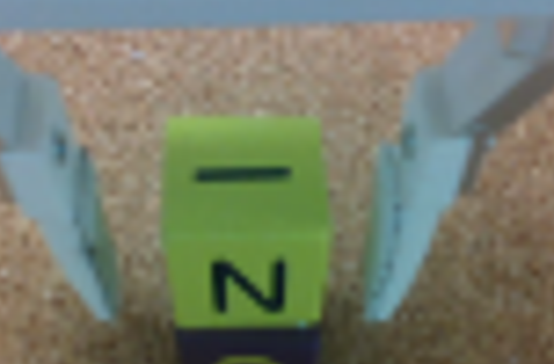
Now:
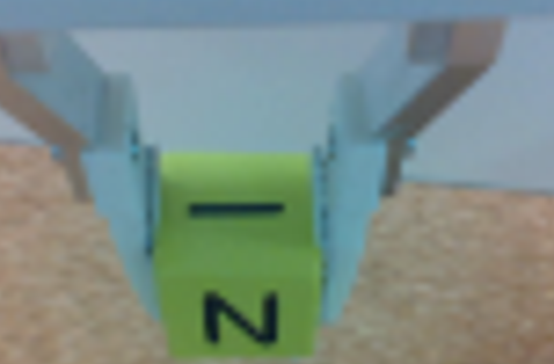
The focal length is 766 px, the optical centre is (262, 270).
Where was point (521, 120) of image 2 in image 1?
out of view
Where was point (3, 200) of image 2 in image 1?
out of view
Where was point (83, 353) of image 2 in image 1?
out of view
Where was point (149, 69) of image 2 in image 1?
out of view
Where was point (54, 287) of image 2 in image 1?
out of view
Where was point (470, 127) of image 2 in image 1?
out of view
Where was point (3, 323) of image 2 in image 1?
out of view
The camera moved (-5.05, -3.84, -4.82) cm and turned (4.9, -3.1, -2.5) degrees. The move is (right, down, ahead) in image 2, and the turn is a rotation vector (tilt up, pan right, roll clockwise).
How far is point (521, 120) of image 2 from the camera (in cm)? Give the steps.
Same point in image 1: out of view, so can't triangulate
Depth by eye ≈ 33.1 cm
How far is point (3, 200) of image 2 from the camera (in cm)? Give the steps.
Same point in image 1: out of view, so can't triangulate
Depth by eye ≈ 34.8 cm
